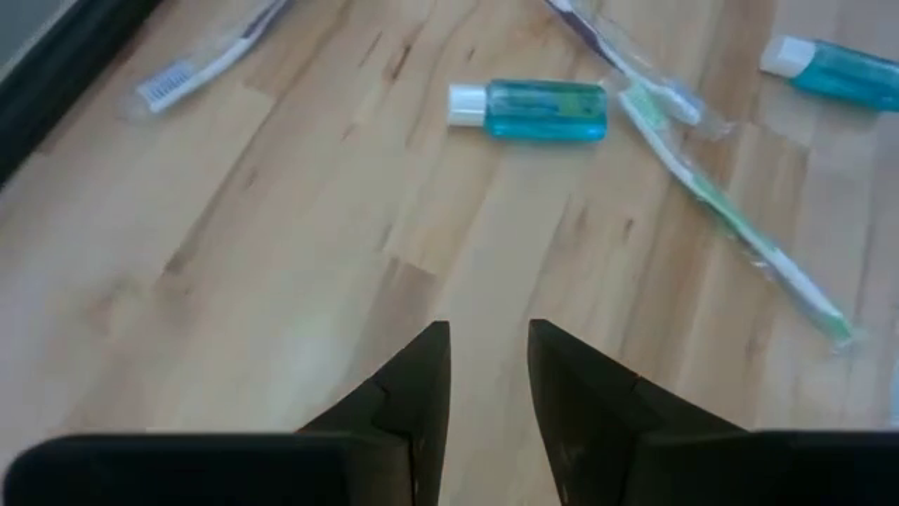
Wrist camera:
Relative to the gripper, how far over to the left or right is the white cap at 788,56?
0.203 metres right or so.
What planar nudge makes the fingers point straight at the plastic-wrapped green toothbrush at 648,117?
Just 0.106 metres right and 0.042 metres up.
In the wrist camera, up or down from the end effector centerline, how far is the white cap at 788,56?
0.078 metres up in the wrist view.
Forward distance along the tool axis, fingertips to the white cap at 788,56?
Still 0.217 metres.
